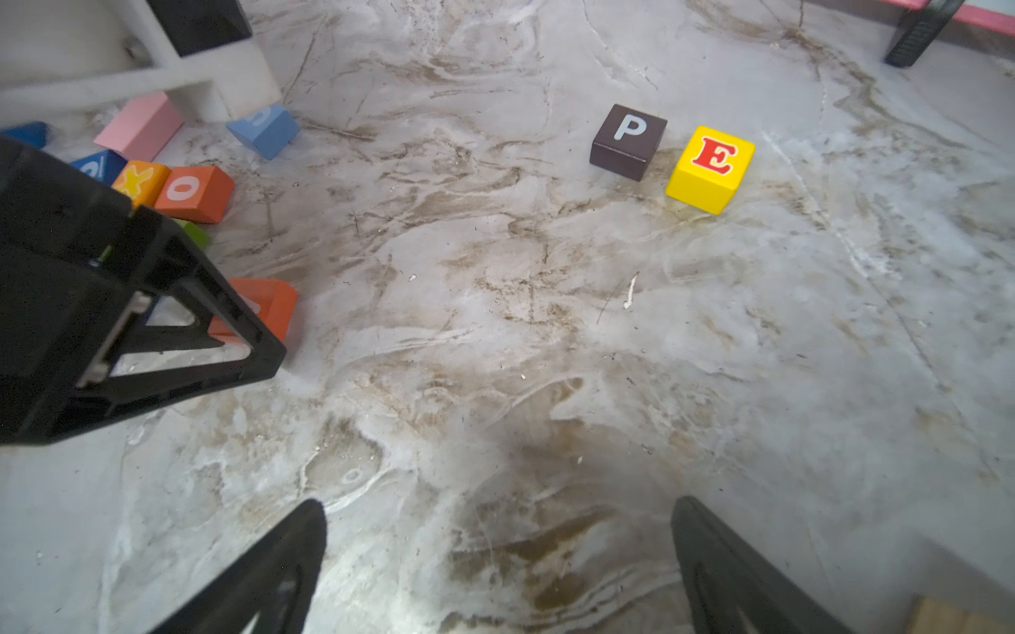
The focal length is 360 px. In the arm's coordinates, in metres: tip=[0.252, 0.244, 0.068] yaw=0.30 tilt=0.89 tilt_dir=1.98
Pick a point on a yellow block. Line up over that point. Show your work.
Yellow block: at (713, 164)
Going straight down, the gripper lands at: (519, 507)
Offset right in the picture ≈ 0.096 m
Offset up in the picture ≈ 0.139 m
Picture right, in the arm's axes = (cos(yaw), sin(yaw)) = (cos(0.30), sin(0.30)) = (0.955, 0.296)
Picture up, in the arm's axes = (-sin(yaw), cos(yaw)) = (-0.296, 0.955)
Move = offset right × picture right + offset up × picture up = 0.096 × (0.955, 0.296) + 0.139 × (-0.296, 0.955) = (0.051, 0.161) m
Target = tip + move = (0.252, 0.244) + (0.051, 0.161) = (0.303, 0.405) m
Length of the move = √(0.051² + 0.161²) = 0.169 m
Already lined up (within 0.02 m)? 0.169 ≥ 0.02, so no
